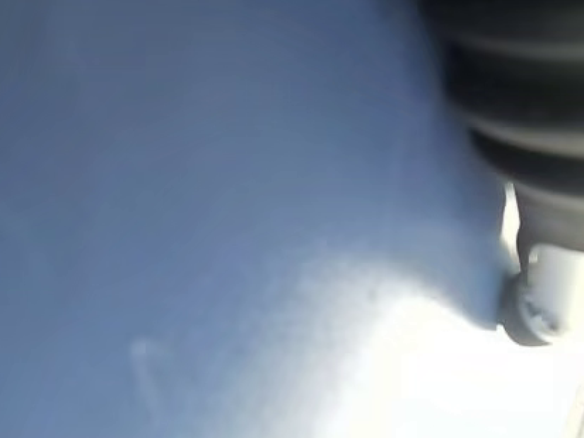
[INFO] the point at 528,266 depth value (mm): 101
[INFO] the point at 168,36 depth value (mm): 63
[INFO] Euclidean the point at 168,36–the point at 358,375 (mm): 87
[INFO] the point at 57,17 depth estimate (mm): 56
